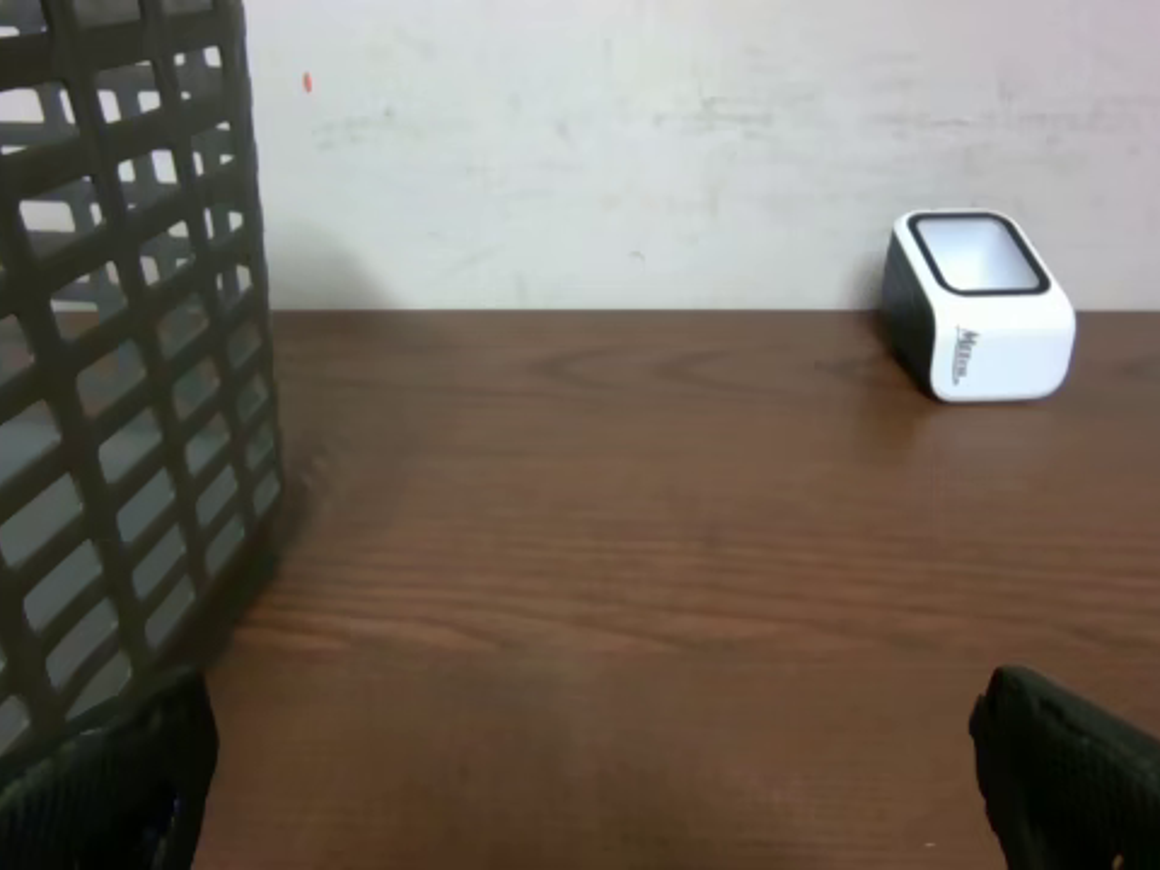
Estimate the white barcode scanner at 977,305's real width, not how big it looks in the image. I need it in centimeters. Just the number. 11.6
